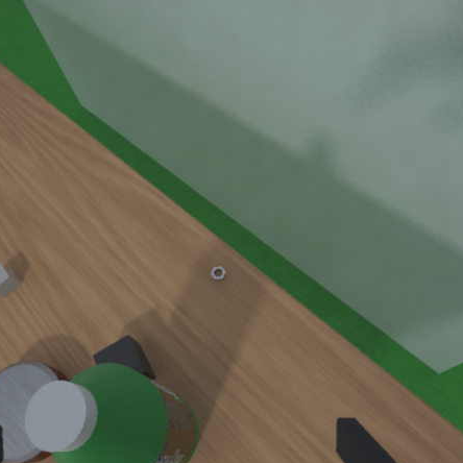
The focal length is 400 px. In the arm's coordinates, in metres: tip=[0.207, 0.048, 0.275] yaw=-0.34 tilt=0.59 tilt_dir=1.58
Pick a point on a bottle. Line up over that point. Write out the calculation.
Bottle: pixel (112, 427)
Spot straight below the gripper: (238, 445)
Gap right in the picture ≈ -0.050 m
Gap up in the picture ≈ 0.009 m
Picture right, in the arm's axes = (cos(yaw), sin(yaw)) = (cos(-0.34), sin(-0.34)) = (0.943, -0.333)
Picture up, in the arm's axes = (-sin(yaw), cos(yaw)) = (0.333, 0.943)
Move = gap right * picture right + gap up * picture up = -0.050 * (0.943, -0.333) + 0.009 * (0.333, 0.943) = (-0.044, 0.025) m
Target = tip + move = (0.207, 0.048) + (-0.044, 0.025) = (0.163, 0.073) m
Length of the move = sqrt((-0.044)^2 + 0.025^2) = 0.051 m
Already lined up (within 0.02 m)? 0.051 >= 0.02, so no
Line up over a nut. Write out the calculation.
Nut: pixel (216, 270)
Spot straight below the gripper: (238, 445)
Gap right in the picture ≈ -0.008 m
Gap up in the picture ≈ 0.157 m
Picture right, in the arm's axes = (cos(yaw), sin(yaw)) = (cos(-0.34), sin(-0.34)) = (0.943, -0.333)
Picture up, in the arm's axes = (-sin(yaw), cos(yaw)) = (0.333, 0.943)
Move = gap right * picture right + gap up * picture up = -0.008 * (0.943, -0.333) + 0.157 * (0.333, 0.943) = (0.045, 0.151) m
Target = tip + move = (0.207, 0.048) + (0.045, 0.151) = (0.252, 0.199) m
Length of the move = sqrt(0.045^2 + 0.151^2) = 0.158 m
Already lined up (within 0.02 m)? 0.158 >= 0.02, so no
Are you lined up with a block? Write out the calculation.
Block: pixel (1, 281)
Spot straight below the gripper: (238, 445)
Gap right in the picture ≈ -0.235 m
Gap up in the picture ≈ 0.164 m
Picture right, in the arm's axes = (cos(yaw), sin(yaw)) = (cos(-0.34), sin(-0.34)) = (0.943, -0.333)
Picture up, in the arm's axes = (-sin(yaw), cos(yaw)) = (0.333, 0.943)
Move = gap right * picture right + gap up * picture up = -0.235 * (0.943, -0.333) + 0.164 * (0.333, 0.943) = (-0.167, 0.233) m
Target = tip + move = (0.207, 0.048) + (-0.167, 0.233) = (0.040, 0.281) m
Length of the move = sqrt((-0.167)^2 + 0.233^2) = 0.287 m
Lined up (within 0.02 m)? 0.287 >= 0.02, so no
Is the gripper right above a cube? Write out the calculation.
Cube: pixel (126, 356)
Spot straight below the gripper: (238, 445)
Gap right in the picture ≈ -0.087 m
Gap up in the picture ≈ 0.072 m
Picture right, in the arm's axes = (cos(yaw), sin(yaw)) = (cos(-0.34), sin(-0.34)) = (0.943, -0.333)
Picture up, in the arm's axes = (-sin(yaw), cos(yaw)) = (0.333, 0.943)
Move = gap right * picture right + gap up * picture up = -0.087 * (0.943, -0.333) + 0.072 * (0.333, 0.943) = (-0.058, 0.097) m
Target = tip + move = (0.207, 0.048) + (-0.058, 0.097) = (0.149, 0.145) m
Length of the move = sqrt((-0.058)^2 + 0.097^2) = 0.113 m
Lined up (within 0.02 m)? 0.113 >= 0.02, so no
